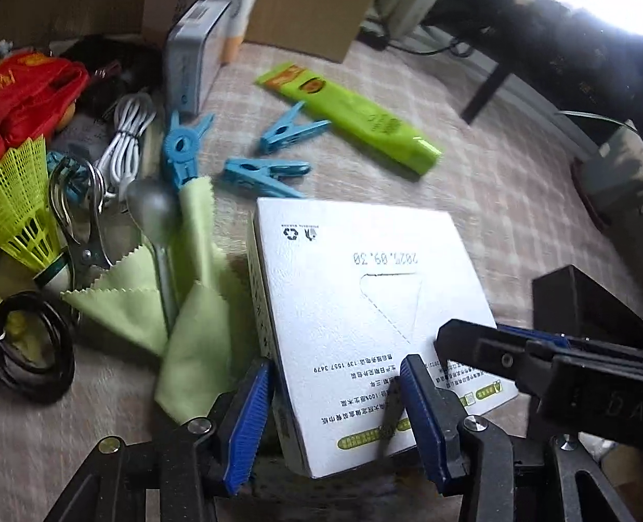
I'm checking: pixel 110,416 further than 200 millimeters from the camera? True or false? False
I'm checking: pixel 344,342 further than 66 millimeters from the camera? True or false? True
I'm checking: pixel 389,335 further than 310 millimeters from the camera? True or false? False
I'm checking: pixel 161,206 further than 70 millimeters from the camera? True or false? True
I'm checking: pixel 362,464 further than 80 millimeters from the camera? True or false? True
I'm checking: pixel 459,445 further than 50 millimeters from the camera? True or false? True
